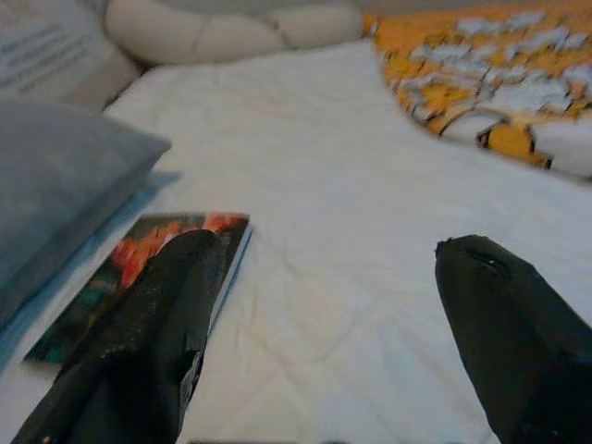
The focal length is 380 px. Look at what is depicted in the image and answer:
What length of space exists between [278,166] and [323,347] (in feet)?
1.01

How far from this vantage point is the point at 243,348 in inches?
12.08

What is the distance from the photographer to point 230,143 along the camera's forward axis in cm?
62.0

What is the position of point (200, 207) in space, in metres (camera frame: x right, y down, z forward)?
(-0.123, -0.023, 0.472)

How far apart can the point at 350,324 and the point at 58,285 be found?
0.29 m

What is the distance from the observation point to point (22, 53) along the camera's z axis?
670mm

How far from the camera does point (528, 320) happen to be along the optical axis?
6.4cm

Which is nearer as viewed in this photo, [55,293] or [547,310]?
[547,310]

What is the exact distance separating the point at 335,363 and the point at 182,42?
3.345ft

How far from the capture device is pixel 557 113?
1.872ft

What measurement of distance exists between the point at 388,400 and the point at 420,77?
2.246 ft

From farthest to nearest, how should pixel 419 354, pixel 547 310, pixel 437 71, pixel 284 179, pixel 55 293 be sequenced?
pixel 437 71
pixel 284 179
pixel 55 293
pixel 419 354
pixel 547 310

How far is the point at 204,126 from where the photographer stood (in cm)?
69.4

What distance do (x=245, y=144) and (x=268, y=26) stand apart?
0.66 meters

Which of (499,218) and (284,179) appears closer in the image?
(499,218)

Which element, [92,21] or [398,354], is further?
[92,21]

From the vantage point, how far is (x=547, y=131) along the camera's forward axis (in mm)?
475

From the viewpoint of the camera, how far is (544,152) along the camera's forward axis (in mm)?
471

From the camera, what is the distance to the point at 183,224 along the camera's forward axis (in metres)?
0.42

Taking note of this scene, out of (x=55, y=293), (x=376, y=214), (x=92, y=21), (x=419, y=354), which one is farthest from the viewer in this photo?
(x=92, y=21)

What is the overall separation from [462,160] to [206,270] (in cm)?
49.3

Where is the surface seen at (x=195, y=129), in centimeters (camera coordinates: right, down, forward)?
(-18.7, -17.7, 68.5)

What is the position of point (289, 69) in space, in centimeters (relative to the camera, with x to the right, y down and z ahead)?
(-2.1, -38.8, 93.1)
